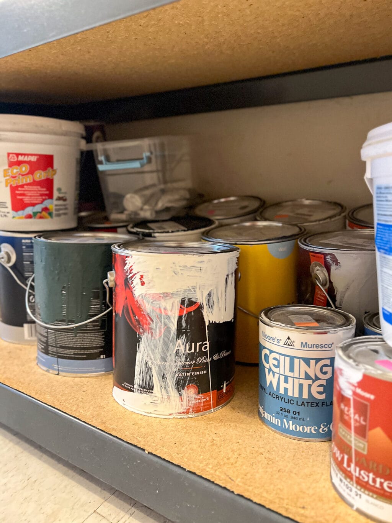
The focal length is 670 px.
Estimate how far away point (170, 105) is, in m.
1.279
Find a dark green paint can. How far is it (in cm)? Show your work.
Position in the image: (74, 301)
Endpoints: (74, 231), (74, 375)
Apparent size = 375 - 231 = 144 px
Actual size ≈ 20.0 cm
Distance from the camera = focal length * actual size / apparent size = 670 * 20.0 / 144 = 93.1 cm
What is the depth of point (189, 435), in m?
0.787
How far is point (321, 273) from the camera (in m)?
0.854
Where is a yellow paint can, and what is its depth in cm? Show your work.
Position in the image: (260, 274)
Endpoints: (251, 362), (265, 222)
Apparent size = sqrt((265 - 251)^2 + (362 - 222)^2) = 141 px
Actual size ≈ 19.6 cm
Distance from the camera = focal length * actual size / apparent size = 670 * 19.6 / 141 = 93.1 cm
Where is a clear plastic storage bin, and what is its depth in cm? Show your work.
Position in the image: (144, 177)
Endpoints: (100, 177), (191, 177)
Apparent size = 191 - 100 = 91 px
Actual size ≈ 15.9 cm
Distance from the camera = focal length * actual size / apparent size = 670 * 15.9 / 91 = 117.1 cm
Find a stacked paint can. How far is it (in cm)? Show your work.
Position in the image: (174, 326)
Endpoints: (172, 415), (174, 243)
Apparent size = sqrt((174 - 172)^2 + (415 - 243)^2) = 172 px
Actual size ≈ 21.0 cm
Distance from the camera = focal length * actual size / apparent size = 670 * 21.0 / 172 = 81.8 cm
